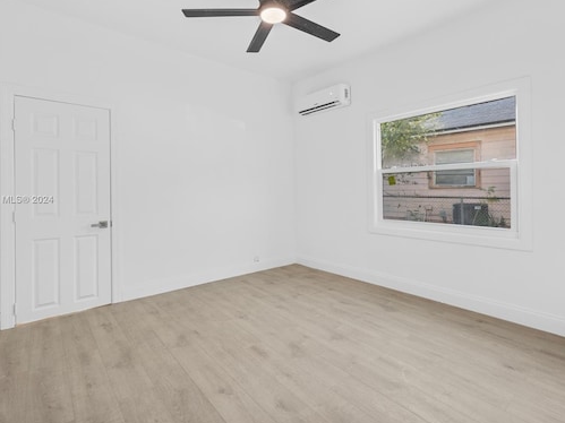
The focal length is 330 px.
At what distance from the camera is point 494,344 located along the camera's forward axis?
2.63m

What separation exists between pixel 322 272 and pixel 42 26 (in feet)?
13.9

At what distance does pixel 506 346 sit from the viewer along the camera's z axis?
2.60m

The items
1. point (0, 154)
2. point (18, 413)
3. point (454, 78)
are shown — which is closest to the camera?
point (18, 413)

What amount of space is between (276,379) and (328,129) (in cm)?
337

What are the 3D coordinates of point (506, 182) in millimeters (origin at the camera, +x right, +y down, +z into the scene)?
(2086, -275, 3140)

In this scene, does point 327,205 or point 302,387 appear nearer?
point 302,387

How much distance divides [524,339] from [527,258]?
69 cm

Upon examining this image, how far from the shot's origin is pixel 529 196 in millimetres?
2907

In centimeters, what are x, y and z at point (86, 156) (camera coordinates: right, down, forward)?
(-199, -56, 324)

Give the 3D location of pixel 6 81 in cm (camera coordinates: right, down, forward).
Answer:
(-246, -115, 279)

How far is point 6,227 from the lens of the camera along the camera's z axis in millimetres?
2823

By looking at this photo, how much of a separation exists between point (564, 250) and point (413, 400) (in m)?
1.87

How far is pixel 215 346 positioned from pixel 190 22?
307 centimetres

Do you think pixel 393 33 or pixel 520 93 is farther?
pixel 393 33

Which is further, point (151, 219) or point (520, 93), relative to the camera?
point (151, 219)

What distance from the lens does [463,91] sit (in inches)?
128

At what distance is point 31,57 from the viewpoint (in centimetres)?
291

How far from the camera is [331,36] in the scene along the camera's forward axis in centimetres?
290

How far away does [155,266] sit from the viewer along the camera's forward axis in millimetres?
3767

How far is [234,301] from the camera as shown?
3573 mm

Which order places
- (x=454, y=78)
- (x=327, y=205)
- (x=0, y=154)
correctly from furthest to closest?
(x=327, y=205) > (x=454, y=78) > (x=0, y=154)

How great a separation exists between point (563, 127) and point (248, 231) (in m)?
3.51
